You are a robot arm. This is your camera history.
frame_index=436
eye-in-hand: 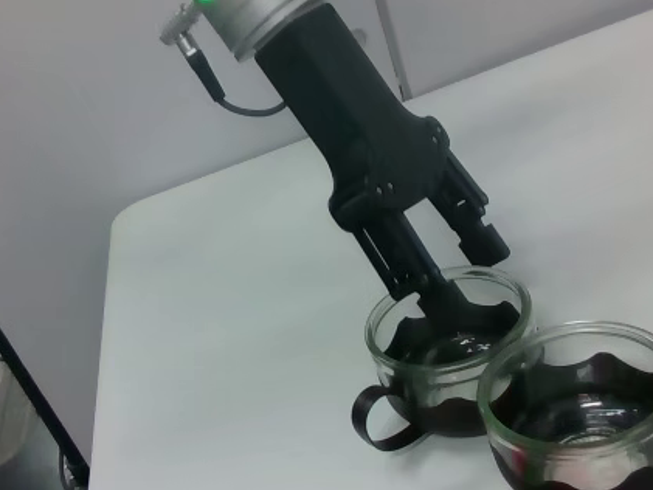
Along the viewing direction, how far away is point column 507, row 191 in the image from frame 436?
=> 58.3 centimeters.
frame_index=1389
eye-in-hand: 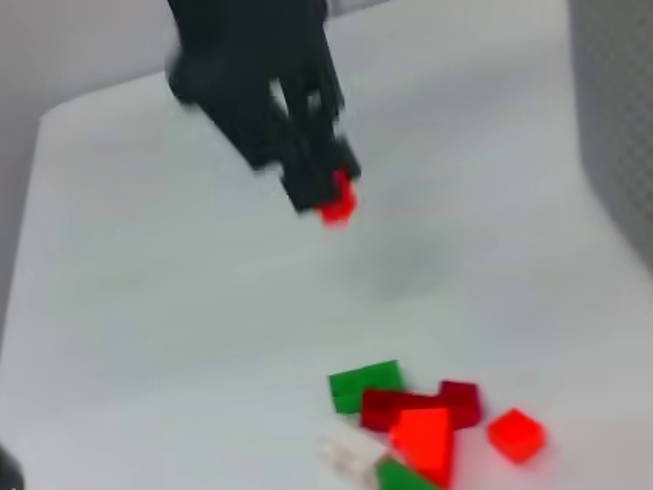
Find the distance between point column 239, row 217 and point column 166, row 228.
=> 4.6 centimeters.
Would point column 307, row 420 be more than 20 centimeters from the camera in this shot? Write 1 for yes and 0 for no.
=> 1
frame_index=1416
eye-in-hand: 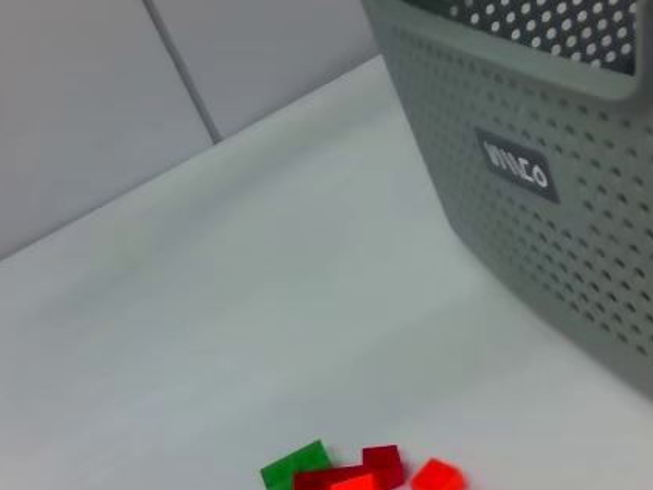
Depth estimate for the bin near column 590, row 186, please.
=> 32.2 centimeters.
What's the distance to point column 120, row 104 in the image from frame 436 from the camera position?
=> 72.0 centimeters.
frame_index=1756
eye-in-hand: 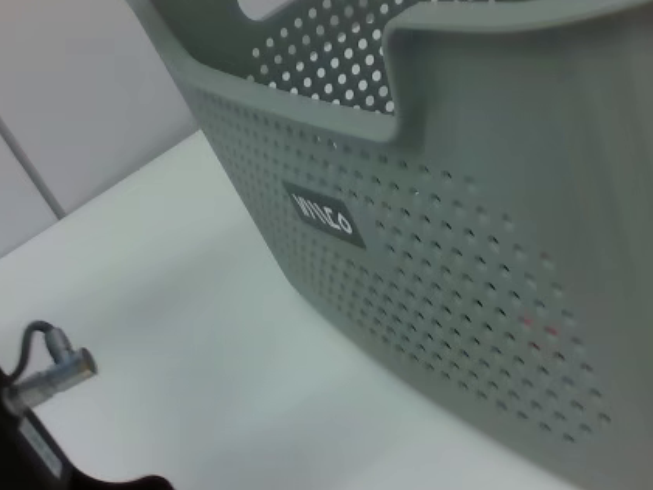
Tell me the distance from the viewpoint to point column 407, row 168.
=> 27.6 centimeters.
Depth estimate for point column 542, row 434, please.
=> 32.0 centimeters.
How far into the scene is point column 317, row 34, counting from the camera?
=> 51.5 centimeters.
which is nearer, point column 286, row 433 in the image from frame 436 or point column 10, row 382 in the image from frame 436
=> Point column 286, row 433 in the image from frame 436.
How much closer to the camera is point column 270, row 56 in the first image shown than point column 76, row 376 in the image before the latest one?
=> 17.2 centimeters.
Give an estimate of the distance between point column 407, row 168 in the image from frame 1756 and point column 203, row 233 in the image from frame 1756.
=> 37.6 centimeters.
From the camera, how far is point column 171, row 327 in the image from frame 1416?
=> 58.3 centimeters.
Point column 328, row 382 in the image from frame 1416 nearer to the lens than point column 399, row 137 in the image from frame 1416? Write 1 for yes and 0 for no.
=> 1
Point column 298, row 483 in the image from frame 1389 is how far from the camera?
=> 37.9 centimeters.
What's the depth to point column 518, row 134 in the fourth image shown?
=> 22.1 centimeters.
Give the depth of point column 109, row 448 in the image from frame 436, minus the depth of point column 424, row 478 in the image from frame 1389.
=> 13.9 centimeters.
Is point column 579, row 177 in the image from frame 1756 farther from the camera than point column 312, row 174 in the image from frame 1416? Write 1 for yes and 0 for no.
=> 0
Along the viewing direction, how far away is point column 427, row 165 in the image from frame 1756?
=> 26.3 centimeters.
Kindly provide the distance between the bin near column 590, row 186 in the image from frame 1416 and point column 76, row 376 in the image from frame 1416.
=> 37.0 centimeters.
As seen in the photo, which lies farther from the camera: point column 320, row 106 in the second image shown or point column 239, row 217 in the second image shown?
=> Point column 239, row 217 in the second image shown.
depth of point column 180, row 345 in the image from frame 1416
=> 56.2 centimeters.
